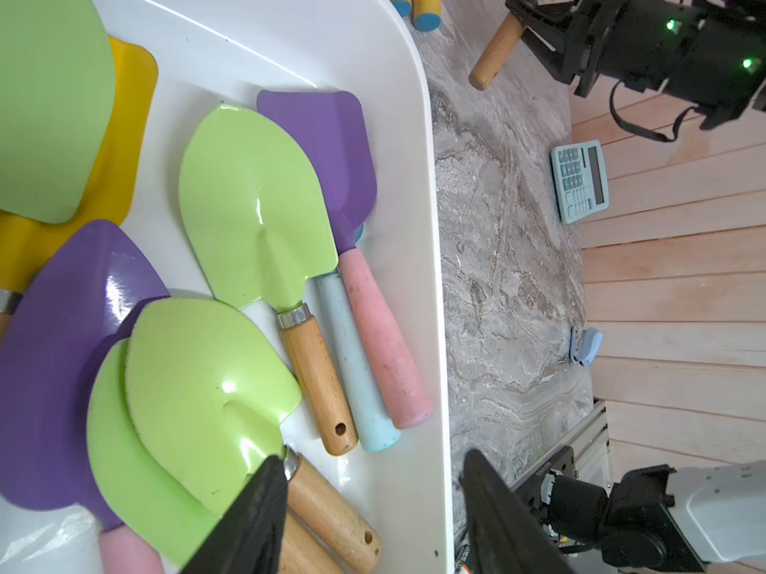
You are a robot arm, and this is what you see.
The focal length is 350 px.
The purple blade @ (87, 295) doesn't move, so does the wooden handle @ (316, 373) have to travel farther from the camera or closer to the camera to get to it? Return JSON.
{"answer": "closer"}

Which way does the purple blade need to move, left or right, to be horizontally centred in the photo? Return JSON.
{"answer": "right"}

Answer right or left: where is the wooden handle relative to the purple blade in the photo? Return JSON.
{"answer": "right"}

